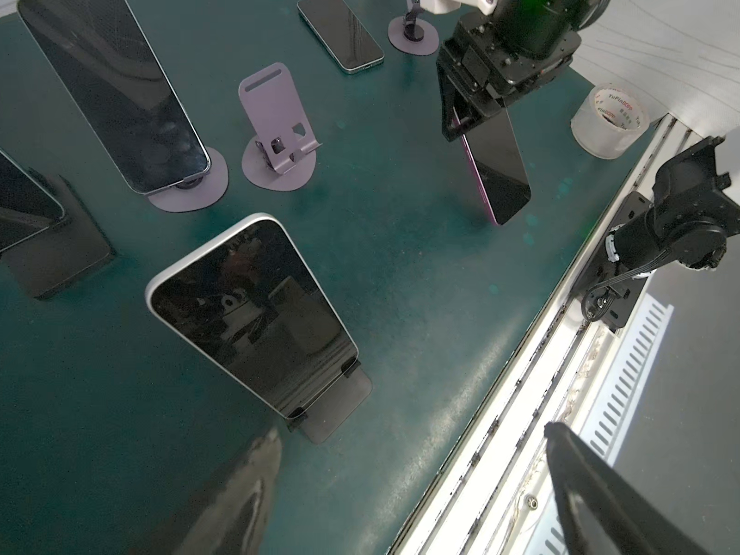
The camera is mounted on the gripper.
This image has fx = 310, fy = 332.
> vertical offset of the empty lilac stand at (x=279, y=134) from the tool axis in the end effector's frame? I need it in millimetres.
57 up
> What depth would a depth sensor at the camera report for the white phone? I need it in millimetres.
185
> Euclidean distance, fingertips → the black stand at (x=343, y=413)? I need it in millimetres.
220
